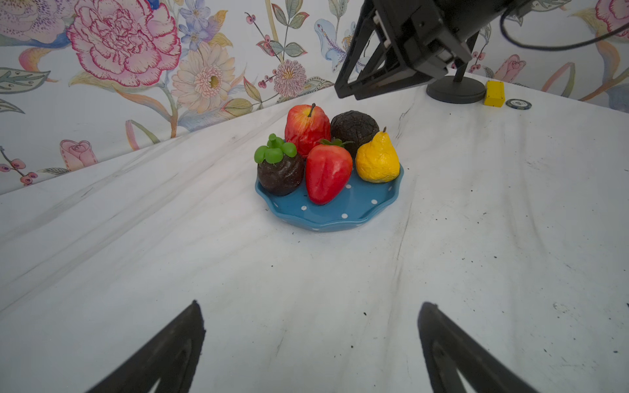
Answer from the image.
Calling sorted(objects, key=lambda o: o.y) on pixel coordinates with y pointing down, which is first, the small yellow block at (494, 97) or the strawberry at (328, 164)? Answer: The small yellow block.
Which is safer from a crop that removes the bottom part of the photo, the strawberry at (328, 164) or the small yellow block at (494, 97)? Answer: The small yellow block.
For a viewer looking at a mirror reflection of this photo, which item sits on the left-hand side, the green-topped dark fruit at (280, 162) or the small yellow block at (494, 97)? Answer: The small yellow block.
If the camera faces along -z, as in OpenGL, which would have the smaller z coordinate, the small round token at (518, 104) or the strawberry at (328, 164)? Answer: The small round token.
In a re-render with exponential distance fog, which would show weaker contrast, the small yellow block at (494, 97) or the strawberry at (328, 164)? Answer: The small yellow block.
